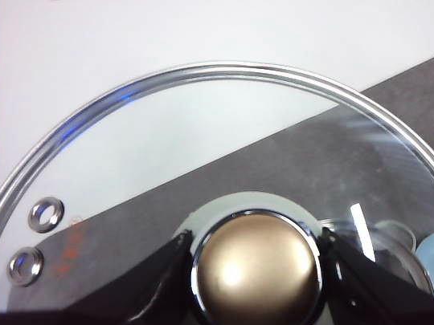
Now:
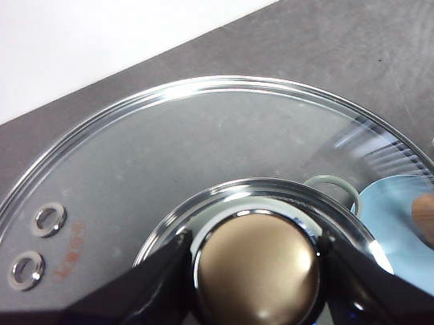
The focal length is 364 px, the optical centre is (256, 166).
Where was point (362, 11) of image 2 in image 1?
out of view
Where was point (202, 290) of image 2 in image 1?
moved
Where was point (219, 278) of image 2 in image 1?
moved
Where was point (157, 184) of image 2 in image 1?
hidden
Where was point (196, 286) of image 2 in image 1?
moved
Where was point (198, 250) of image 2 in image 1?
moved
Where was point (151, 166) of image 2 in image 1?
hidden
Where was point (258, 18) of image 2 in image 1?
hidden
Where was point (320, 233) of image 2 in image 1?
on the gripper
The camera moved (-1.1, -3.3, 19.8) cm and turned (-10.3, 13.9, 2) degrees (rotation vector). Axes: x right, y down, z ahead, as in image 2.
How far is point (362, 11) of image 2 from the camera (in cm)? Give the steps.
Match in image 1: out of view, so can't triangulate
Estimated depth ~ 81.0 cm
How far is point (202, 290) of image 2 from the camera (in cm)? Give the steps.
Match in image 1: it moved, so can't triangulate
Estimated depth ~ 10.5 cm
